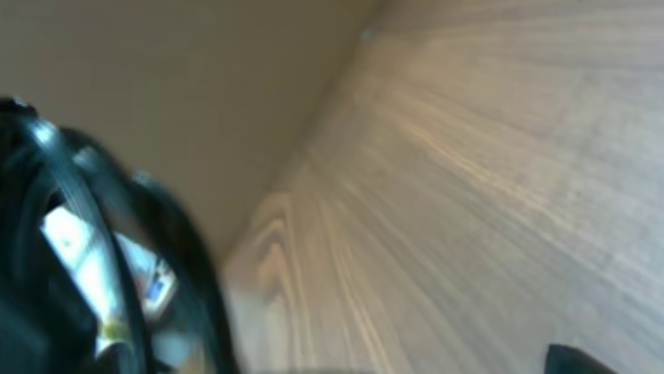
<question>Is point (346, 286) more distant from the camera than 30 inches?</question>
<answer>no</answer>
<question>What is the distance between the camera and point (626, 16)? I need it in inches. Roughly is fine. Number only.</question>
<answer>13</answer>
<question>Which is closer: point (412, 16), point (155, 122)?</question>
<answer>point (412, 16)</answer>
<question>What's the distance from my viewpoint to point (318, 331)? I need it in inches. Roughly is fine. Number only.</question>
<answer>21</answer>
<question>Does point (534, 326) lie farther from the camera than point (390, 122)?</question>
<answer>no</answer>
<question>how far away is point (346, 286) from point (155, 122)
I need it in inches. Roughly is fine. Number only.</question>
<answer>21</answer>
